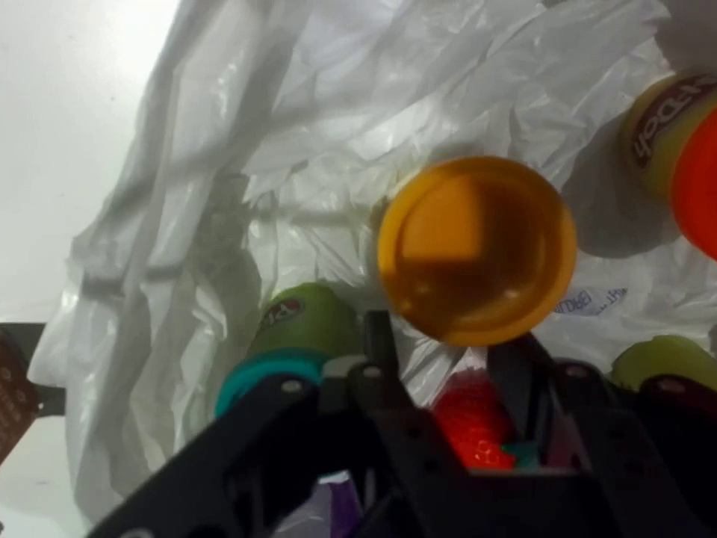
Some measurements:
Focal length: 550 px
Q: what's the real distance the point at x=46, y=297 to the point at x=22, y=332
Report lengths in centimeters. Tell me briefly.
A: The distance from the point at x=46, y=297 to the point at x=22, y=332 is 2.2 cm.
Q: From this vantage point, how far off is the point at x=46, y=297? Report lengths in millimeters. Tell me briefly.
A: Along the camera's viewing axis, the point at x=46, y=297 is 214 mm out.
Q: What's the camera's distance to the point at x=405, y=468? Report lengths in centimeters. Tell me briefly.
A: The depth of the point at x=405, y=468 is 8.8 cm.
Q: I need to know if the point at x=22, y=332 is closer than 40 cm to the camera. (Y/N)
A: Y
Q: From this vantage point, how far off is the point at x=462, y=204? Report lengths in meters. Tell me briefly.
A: Seen from the camera, the point at x=462, y=204 lies at a depth of 0.145 m.
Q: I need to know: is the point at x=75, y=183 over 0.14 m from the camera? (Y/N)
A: Y
